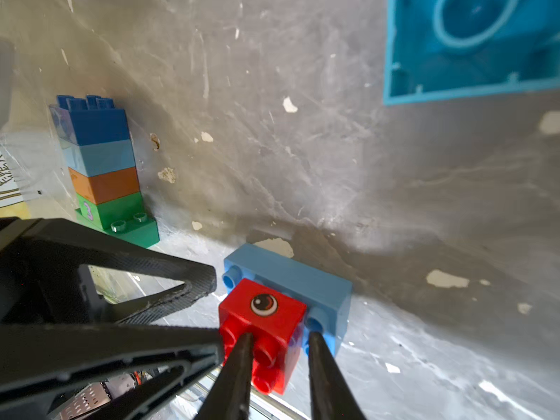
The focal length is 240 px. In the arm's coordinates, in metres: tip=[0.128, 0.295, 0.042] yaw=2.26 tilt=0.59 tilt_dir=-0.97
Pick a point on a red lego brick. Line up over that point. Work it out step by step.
Red lego brick: pixel (259, 308)
Spot straight below the gripper: (277, 345)
Gap right in the picture ~ -0.008 m
Gap up in the picture ~ 0.013 m
Picture right, in the arm's axes = (cos(yaw), sin(yaw)) = (cos(2.26), sin(2.26)) = (-0.636, 0.772)
Picture up, in the arm's axes = (-sin(yaw), cos(yaw)) = (-0.772, -0.636)
Move = gap right * picture right + gap up * picture up = -0.008 * (-0.636, 0.772) + 0.013 * (-0.772, -0.636) = (-0.005, -0.014) m
Target = tip + move = (0.128, 0.295) + (-0.005, -0.014) = (0.123, 0.281) m
Distance to move = sqrt((-0.005)**2 + (-0.014)**2) = 0.015 m
Lined up to begin with (within 0.02 m)? 0.015 < 0.02, so yes
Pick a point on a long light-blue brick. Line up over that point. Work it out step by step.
Long light-blue brick: pixel (296, 275)
Spot straight below the gripper: (277, 345)
Gap right in the picture ~ -0.006 m (measured in the arm's xy plane; from this camera angle, the point appears right of the landing spot)
Gap up in the picture ~ 0.014 m
Picture right, in the arm's axes = (cos(yaw), sin(yaw)) = (cos(2.26), sin(2.26)) = (-0.636, 0.772)
Picture up, in the arm's axes = (-sin(yaw), cos(yaw)) = (-0.772, -0.636)
Move = gap right * picture right + gap up * picture up = -0.006 * (-0.636, 0.772) + 0.014 * (-0.772, -0.636) = (-0.007, -0.014) m
Target = tip + move = (0.128, 0.295) + (-0.007, -0.014) = (0.121, 0.281) m
Distance to move = sqrt((-0.007)**2 + (-0.014)**2) = 0.016 m
Lined up to begin with (within 0.02 m)? 0.016 < 0.02, so yes
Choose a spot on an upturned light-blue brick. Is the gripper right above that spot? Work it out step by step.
Upturned light-blue brick: pixel (479, 44)
Spot straight below the gripper: (277, 345)
Gap right in the picture ~ 0.039 m
Gap up in the picture ~ 0.095 m
Picture right, in the arm's axes = (cos(yaw), sin(yaw)) = (cos(2.26), sin(2.26)) = (-0.636, 0.772)
Picture up, in the arm's axes = (-sin(yaw), cos(yaw)) = (-0.772, -0.636)
Move = gap right * picture right + gap up * picture up = 0.039 * (-0.636, 0.772) + 0.095 * (-0.772, -0.636) = (-0.098, -0.030) m
Target = tip + move = (0.128, 0.295) + (-0.098, -0.030) = (0.030, 0.265) m
Distance to move = sqrt((-0.098)**2 + (-0.030)**2) = 0.102 m
Lined up (within 0.02 m)? 0.102 >= 0.02, so no
